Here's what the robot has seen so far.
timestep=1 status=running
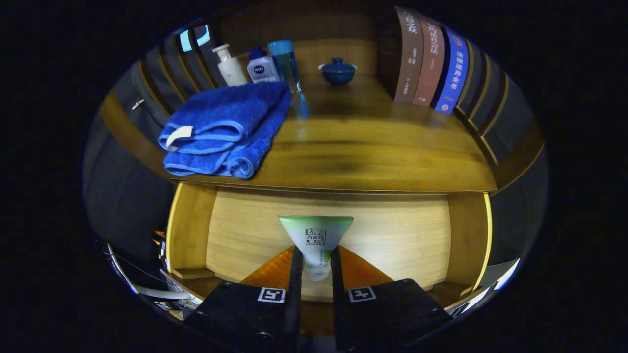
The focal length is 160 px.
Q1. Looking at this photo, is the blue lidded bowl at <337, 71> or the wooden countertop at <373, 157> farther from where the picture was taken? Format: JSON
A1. {"estimate": "blue lidded bowl"}

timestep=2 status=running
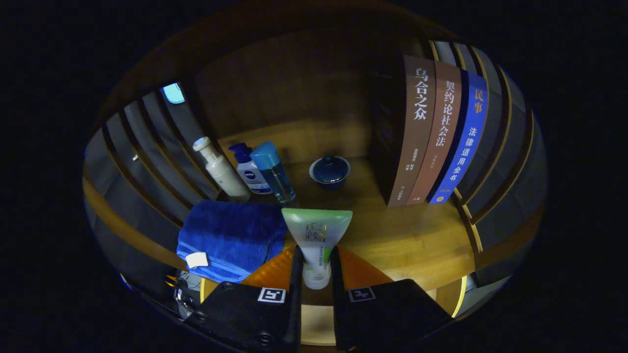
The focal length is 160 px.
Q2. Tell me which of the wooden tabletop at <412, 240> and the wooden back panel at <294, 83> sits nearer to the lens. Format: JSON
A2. {"estimate": "wooden tabletop"}

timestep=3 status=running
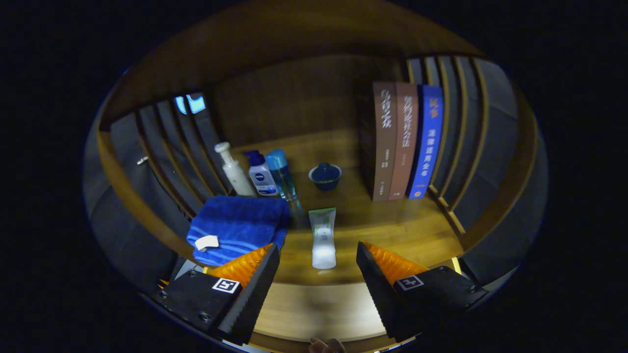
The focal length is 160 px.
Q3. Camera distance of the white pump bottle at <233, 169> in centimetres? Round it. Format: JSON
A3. {"estimate_cm": 33}

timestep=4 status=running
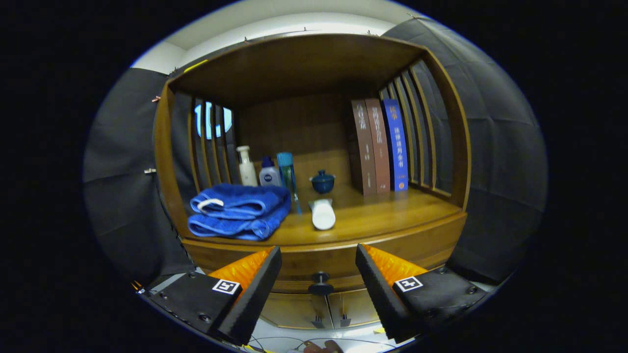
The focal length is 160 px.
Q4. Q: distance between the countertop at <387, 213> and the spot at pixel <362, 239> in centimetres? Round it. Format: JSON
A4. {"estimate_cm": 9}

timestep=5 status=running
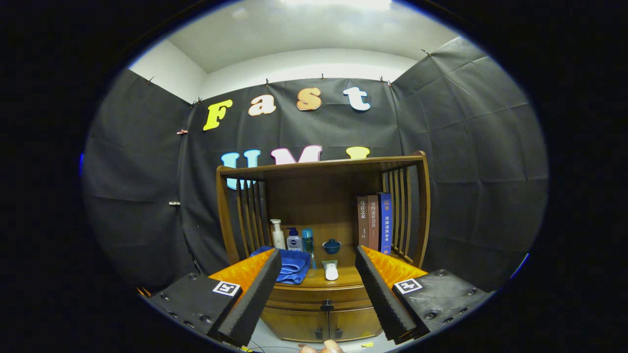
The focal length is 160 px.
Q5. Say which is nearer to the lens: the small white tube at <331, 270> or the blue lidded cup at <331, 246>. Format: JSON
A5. {"estimate": "small white tube"}

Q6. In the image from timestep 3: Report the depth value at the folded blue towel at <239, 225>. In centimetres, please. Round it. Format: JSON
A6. {"estimate_cm": 25}

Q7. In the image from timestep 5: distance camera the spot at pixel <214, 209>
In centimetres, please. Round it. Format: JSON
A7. {"estimate_cm": 102}

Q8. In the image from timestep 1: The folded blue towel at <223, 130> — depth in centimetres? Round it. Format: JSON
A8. {"estimate_cm": 15}

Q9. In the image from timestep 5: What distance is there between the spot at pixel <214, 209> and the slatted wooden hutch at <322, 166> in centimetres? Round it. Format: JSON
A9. {"estimate_cm": 104}

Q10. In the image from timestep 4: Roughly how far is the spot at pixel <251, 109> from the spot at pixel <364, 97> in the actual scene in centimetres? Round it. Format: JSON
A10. {"estimate_cm": 42}

